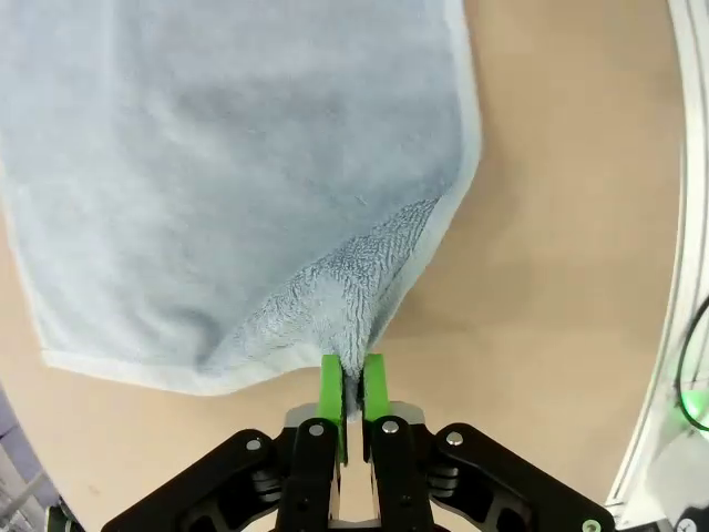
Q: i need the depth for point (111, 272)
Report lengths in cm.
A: roughly 22.6 cm
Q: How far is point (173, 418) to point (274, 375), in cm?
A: roughly 10.3 cm
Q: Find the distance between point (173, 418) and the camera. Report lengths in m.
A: roughly 0.259 m
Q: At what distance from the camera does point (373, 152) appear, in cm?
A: roughly 17.9 cm
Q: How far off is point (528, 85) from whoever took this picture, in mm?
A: roughly 157 mm
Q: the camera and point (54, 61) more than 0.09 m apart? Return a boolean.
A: true
